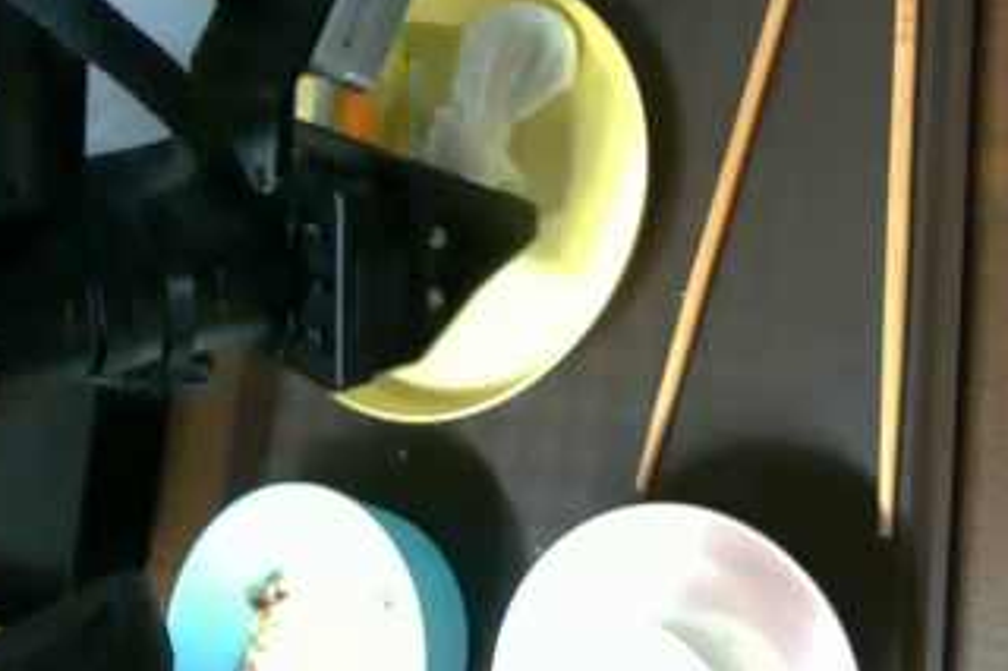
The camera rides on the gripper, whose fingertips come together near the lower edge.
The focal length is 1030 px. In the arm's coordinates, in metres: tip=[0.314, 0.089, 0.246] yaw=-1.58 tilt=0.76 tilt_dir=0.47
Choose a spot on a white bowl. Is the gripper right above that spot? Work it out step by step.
White bowl: at (666, 565)
Going straight down, the gripper lands at: (977, 560)
Gap right in the image ~ -0.090 m
Gap up in the image ~ -0.002 m
Image right, in the arm's axes = (cos(yaw), sin(yaw)) = (cos(-1.58), sin(-1.58)) = (-0.009, -1.000)
Image up, in the arm's axes = (-sin(yaw), cos(yaw)) = (1.000, -0.009)
Move = gap right * image right + gap up * image up = -0.090 * (-0.009, -1.000) + (-0.002) * (1.000, -0.009) = (-0.001, 0.090) m
Target = tip + move = (0.314, 0.089) + (-0.001, 0.090) = (0.313, 0.179) m
Length of the move = sqrt((-0.001)**2 + 0.090**2) = 0.090 m
Lined up (within 0.02 m)? 0.090 >= 0.02, so no
